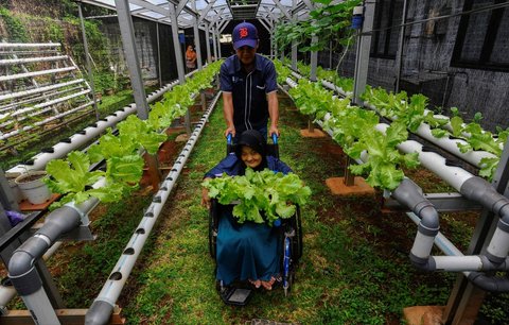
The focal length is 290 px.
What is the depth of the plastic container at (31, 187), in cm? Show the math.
Opposite edges: (29, 171), (38, 204)
Physical size ≈ 24.4 cm
Size in the image = √((38 − 29)² + (204 − 171)²) = 34 px
Depth = focal length × physical size ÷ size in the image = 290 × 24.4 ÷ 34 = 208.1 cm
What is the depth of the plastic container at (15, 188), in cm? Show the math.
Opposite edges: (7, 172), (19, 203)
Physical size ≈ 23.4 cm
Size in the image = √((19 − 7)² + (203 − 172)²) = 33 px
Depth = focal length × physical size ÷ size in the image = 290 × 23.4 ÷ 33 = 205.6 cm
